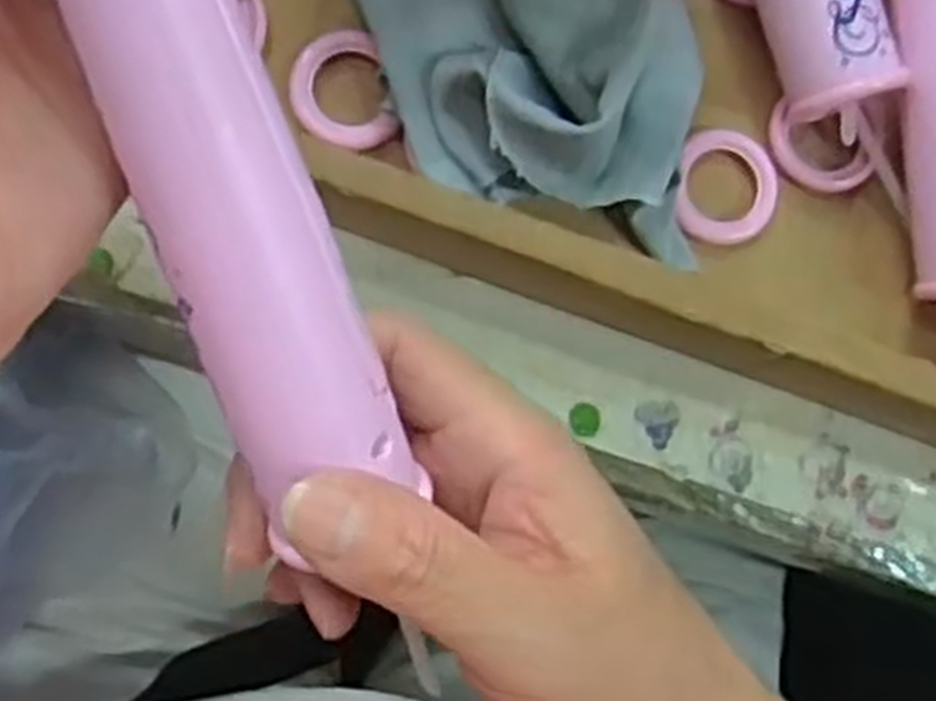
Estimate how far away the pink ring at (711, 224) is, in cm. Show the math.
Endpoints: (725, 128), (725, 247)
True span ≈ 3.9 cm
Apparent span = 247 − 128 = 119 px
Focal length ≈ 1200 px
Depth = focal length × true span ÷ apparent span = 1200 × 3.9 ÷ 119 = 39.3 cm
